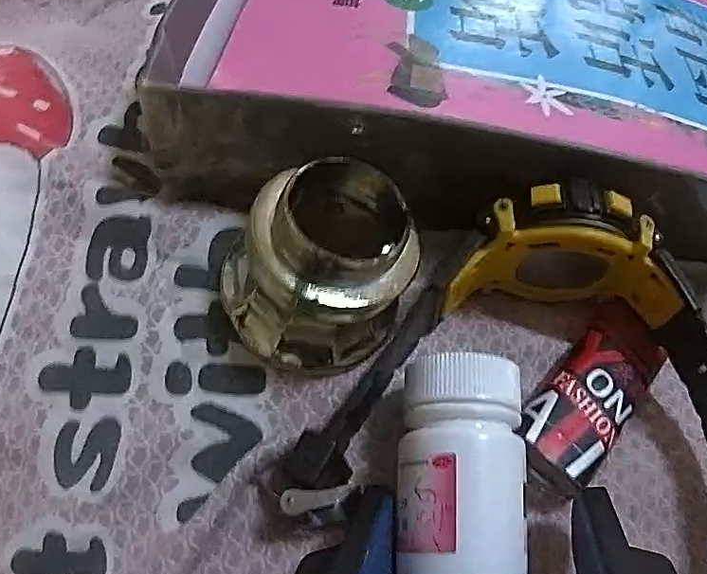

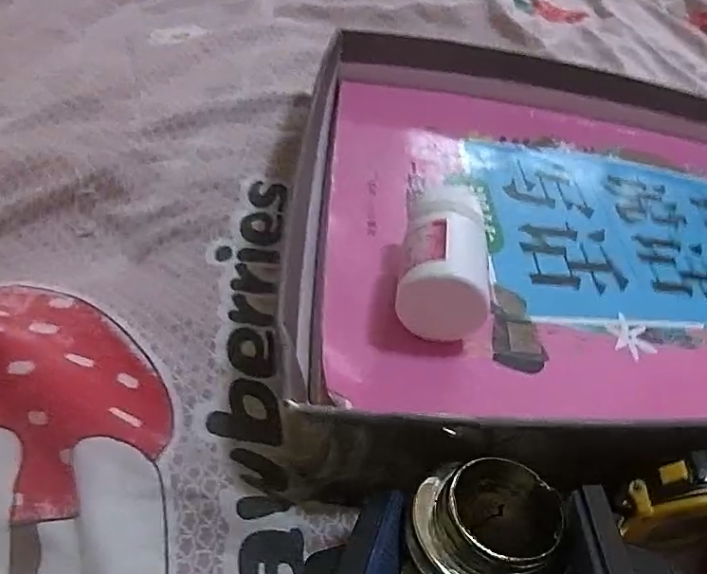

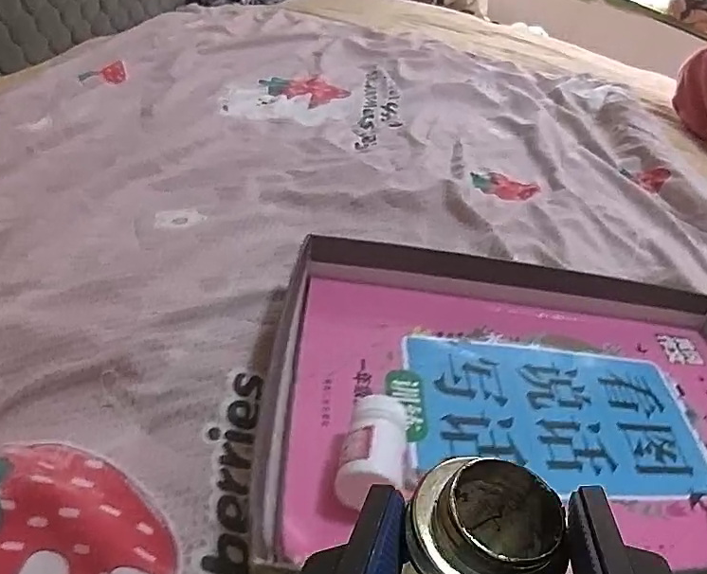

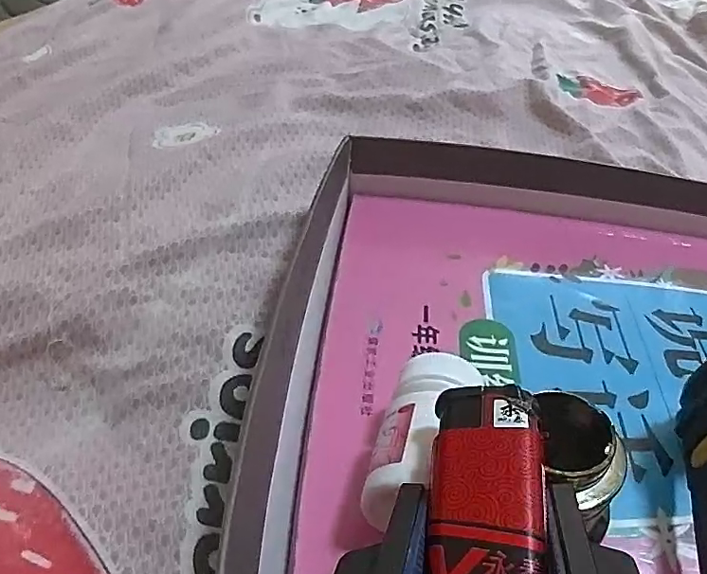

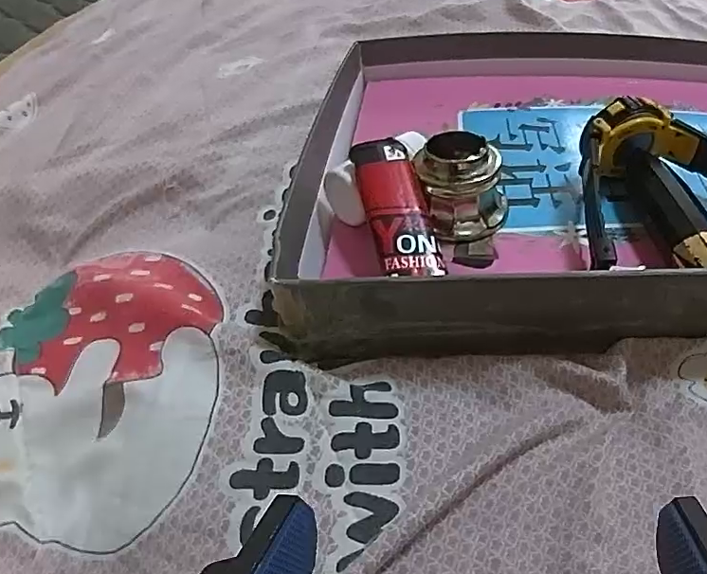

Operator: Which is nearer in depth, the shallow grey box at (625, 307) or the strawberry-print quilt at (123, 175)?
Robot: The shallow grey box
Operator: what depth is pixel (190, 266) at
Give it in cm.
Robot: About 25.7 cm
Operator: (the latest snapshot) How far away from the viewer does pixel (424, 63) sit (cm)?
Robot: About 35.7 cm
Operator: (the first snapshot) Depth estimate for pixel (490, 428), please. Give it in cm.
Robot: About 11.2 cm
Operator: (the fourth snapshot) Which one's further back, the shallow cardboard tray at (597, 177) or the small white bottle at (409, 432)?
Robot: The shallow cardboard tray
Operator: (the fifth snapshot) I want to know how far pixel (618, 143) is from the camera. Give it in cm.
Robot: About 22.8 cm
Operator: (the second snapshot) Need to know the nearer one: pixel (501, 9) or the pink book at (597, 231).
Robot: The pink book at (597, 231)
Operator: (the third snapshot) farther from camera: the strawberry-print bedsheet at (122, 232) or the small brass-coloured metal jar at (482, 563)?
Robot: The strawberry-print bedsheet
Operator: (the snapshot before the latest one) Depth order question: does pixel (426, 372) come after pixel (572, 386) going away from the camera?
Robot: No
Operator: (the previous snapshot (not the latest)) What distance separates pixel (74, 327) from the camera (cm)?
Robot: About 19.7 cm
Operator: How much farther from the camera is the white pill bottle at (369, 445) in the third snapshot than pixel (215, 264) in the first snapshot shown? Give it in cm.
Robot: 8.8 cm
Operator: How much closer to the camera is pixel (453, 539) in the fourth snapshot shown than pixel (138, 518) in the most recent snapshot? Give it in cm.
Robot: 7.7 cm
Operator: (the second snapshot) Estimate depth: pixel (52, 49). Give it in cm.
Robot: About 29.5 cm
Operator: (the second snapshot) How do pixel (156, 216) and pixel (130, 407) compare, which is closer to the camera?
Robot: Pixel (130, 407)
